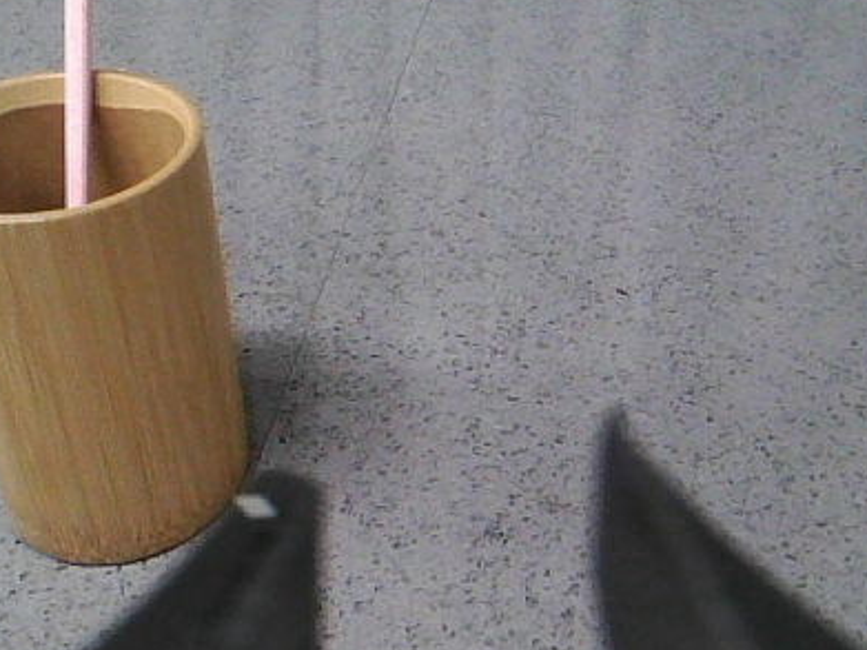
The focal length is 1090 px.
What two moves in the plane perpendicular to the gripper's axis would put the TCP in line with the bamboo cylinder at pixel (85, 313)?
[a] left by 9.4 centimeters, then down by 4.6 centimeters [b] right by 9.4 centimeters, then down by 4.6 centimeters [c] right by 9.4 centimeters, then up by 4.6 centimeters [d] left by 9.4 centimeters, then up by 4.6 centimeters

[a]

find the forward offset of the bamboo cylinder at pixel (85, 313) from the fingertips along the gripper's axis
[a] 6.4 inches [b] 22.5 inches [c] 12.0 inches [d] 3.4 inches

[a]

